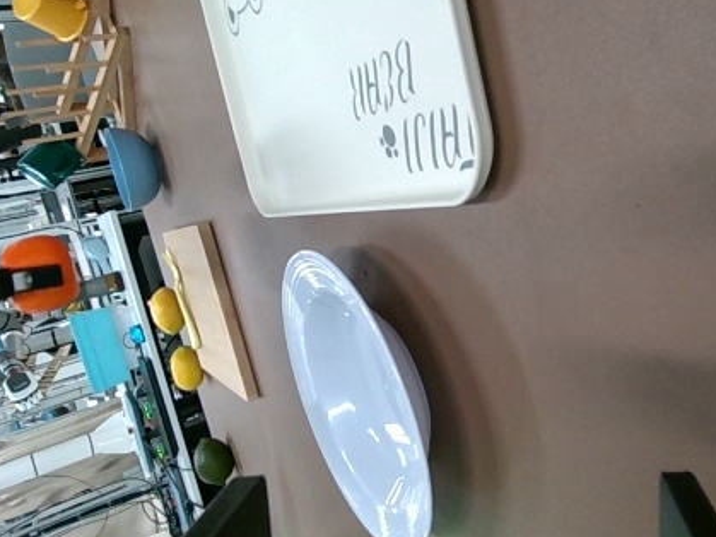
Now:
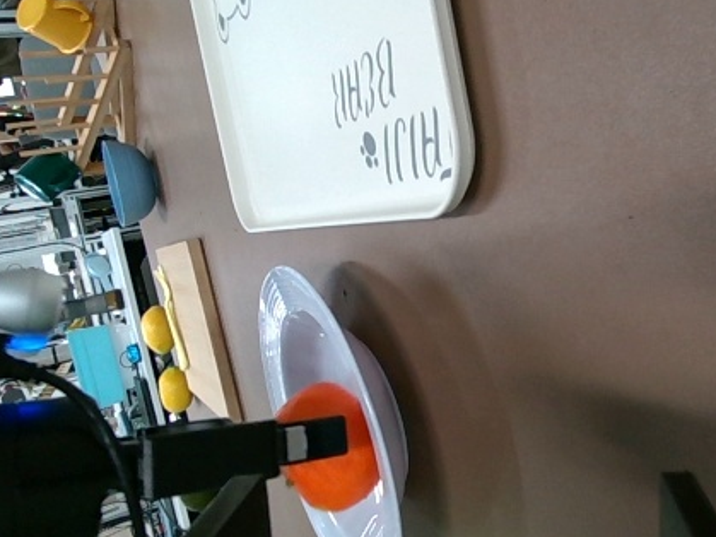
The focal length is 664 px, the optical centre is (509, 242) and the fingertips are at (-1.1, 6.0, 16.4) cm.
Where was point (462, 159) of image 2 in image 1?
[482, 153]
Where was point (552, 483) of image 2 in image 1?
[572, 440]
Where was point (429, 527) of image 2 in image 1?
[452, 485]
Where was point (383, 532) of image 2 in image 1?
[411, 491]
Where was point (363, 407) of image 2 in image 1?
[389, 379]
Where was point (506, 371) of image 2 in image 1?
[527, 343]
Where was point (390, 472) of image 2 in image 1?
[418, 437]
